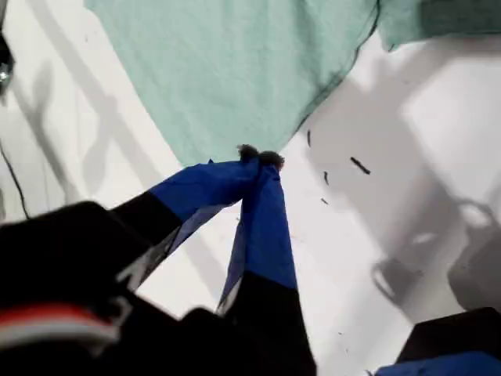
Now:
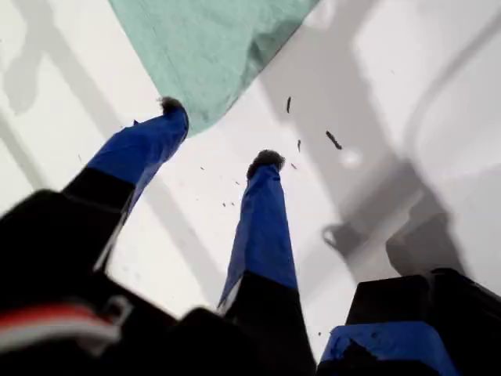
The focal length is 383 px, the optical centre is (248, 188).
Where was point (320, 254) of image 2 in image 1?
[372, 303]
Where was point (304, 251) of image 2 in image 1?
[354, 301]
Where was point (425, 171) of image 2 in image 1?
[468, 181]
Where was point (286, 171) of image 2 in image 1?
[319, 209]
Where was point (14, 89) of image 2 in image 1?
[90, 174]
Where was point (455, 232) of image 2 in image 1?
out of view
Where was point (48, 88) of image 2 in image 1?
[114, 167]
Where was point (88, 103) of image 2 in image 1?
[144, 175]
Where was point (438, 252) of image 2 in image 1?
out of view
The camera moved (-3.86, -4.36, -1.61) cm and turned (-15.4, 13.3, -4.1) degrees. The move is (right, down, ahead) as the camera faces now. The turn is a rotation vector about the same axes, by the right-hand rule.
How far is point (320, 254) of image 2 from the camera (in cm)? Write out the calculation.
Match in image 1: (372, 303)
Lens distortion: small
Without the rotation = (372, 303) rotated by (15.4, -13.3, 4.1) degrees = (271, 199)
Parallax in y = 199 - 254 = -55 px
Pixels from centre = 199 - 188 = 11 px
Depth = (focal length * move down - pixels from centre * move ahead) / parallax = (383 * (-4.36) - 11 * (-1.61)) / (-55) = (-1669.88 - (-17.71)) / (-55) = -1652.17 / (-55) = 30.0 cm
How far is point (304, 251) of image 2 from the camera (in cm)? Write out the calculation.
Match in image 1: (354, 301)
Lens distortion: small
Without the rotation = (354, 301) rotated by (15.4, -13.3, 4.1) degrees = (256, 196)
Parallax in y = 196 - 251 = -55 px
Pixels from centre = 196 - 188 = 8 px
Depth = (focal length * move down - pixels from centre * move ahead) / parallax = (383 * (-4.36) - 8 * (-1.61)) / (-55) = (-1669.88 - (-12.88)) / (-55) = -1657 / (-55) = 30.1 cm
